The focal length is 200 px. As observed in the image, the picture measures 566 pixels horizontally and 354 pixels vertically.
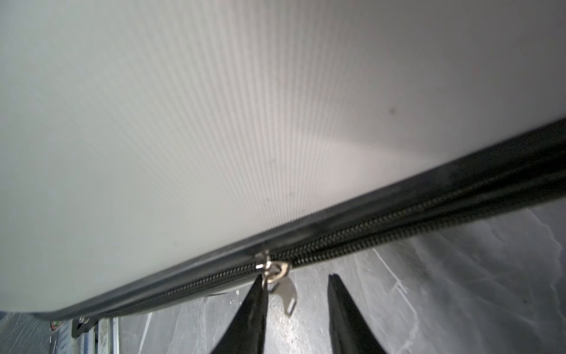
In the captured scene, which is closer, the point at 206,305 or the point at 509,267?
the point at 509,267

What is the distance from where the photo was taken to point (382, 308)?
16.2cm

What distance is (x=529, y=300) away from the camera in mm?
131

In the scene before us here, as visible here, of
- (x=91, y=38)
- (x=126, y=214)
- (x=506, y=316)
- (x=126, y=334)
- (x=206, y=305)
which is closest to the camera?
(x=91, y=38)

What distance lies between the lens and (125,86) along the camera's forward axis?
0.040 meters

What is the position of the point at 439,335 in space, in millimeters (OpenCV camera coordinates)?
(103, 111, 143)

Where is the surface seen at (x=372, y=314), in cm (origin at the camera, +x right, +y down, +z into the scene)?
(6.3, 11.1, 16.3)

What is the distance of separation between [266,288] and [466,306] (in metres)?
0.156

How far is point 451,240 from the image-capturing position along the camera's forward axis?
0.523 ft

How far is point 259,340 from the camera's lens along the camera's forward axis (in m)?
0.071

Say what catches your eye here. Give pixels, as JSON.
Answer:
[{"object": "black zipper", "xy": [398, 220]}]

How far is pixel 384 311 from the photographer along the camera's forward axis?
160 millimetres

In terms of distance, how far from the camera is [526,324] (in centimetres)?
12.8

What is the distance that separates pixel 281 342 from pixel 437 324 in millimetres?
130

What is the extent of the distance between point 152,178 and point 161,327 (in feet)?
0.952

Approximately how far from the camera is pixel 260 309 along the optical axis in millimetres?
77

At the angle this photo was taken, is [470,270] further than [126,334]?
No
